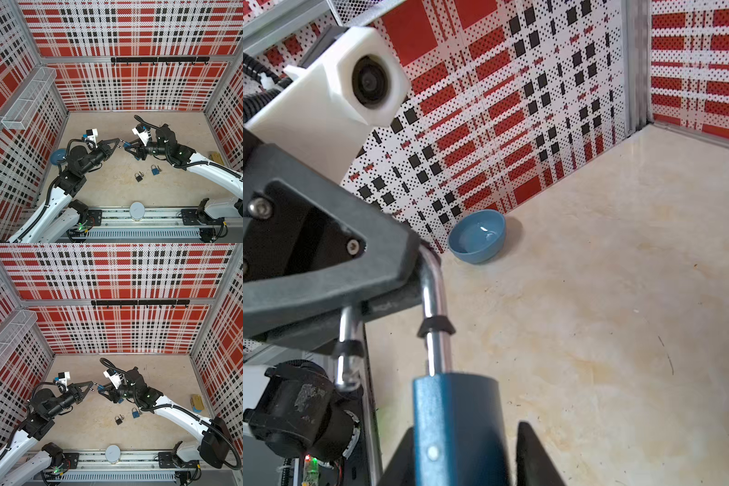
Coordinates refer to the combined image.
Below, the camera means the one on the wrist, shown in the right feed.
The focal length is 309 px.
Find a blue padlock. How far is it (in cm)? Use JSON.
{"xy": [456, 454], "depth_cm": 6.7}
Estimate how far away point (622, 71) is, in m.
0.644
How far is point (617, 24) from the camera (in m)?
0.589
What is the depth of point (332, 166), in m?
0.161
